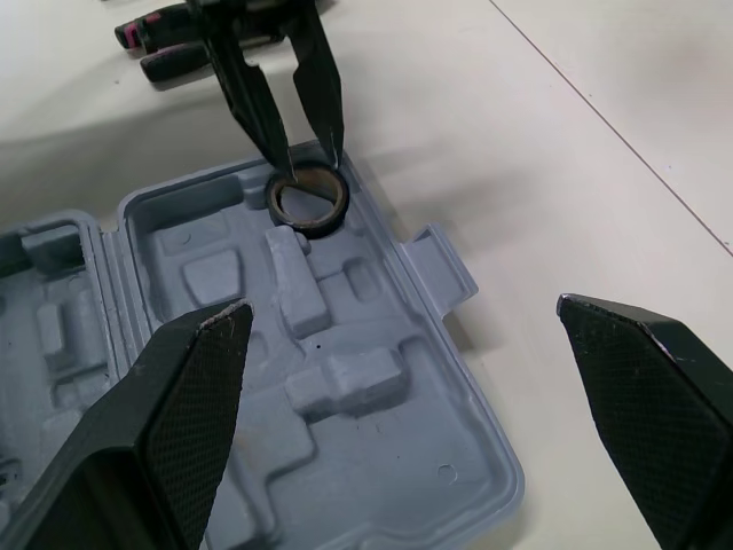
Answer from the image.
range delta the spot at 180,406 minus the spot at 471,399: -12.0 cm
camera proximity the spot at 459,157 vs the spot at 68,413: the spot at 68,413
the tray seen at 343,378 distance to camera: 19.0 cm
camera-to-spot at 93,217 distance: 21.2 cm
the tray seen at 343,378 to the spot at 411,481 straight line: 4.9 cm
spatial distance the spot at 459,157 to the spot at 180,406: 23.7 cm
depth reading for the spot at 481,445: 18.1 cm
